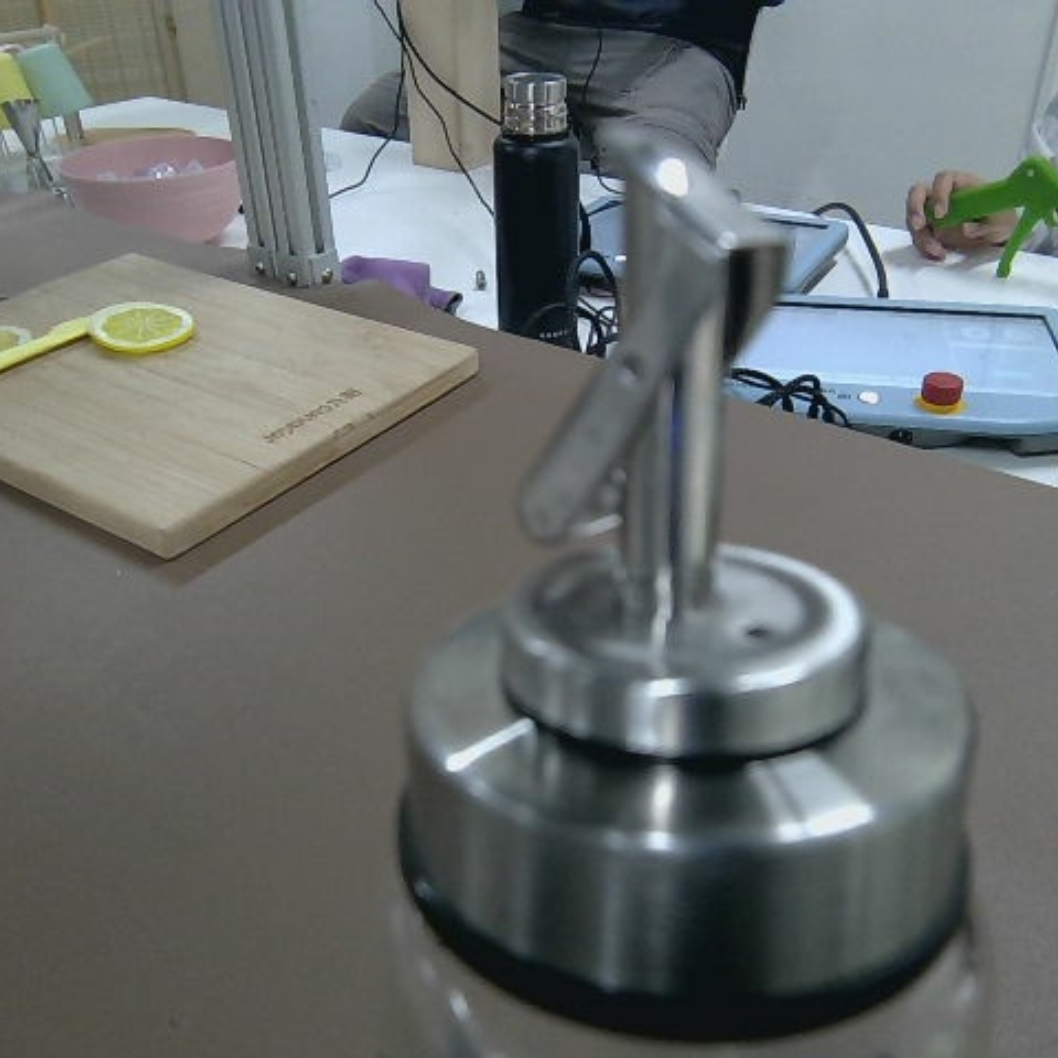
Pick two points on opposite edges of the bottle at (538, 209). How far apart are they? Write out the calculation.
Physical span ≈ 6.8 cm
Edge pixels: (494, 209), (578, 209)
Span in the image = 578 − 494 = 84 px
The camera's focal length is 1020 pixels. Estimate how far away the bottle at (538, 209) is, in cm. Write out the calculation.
Distance from the camera = focal length × physical span ÷ span in the image = 1020 × 6.8 ÷ 84 = 82.6 cm
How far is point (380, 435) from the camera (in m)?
0.565
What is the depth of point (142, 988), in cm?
29.2
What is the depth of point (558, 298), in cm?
85.6
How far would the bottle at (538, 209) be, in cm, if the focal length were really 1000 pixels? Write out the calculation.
Distance from the camera = focal length × physical span ÷ span in the image = 1000 × 6.8 ÷ 84 = 81.0 cm
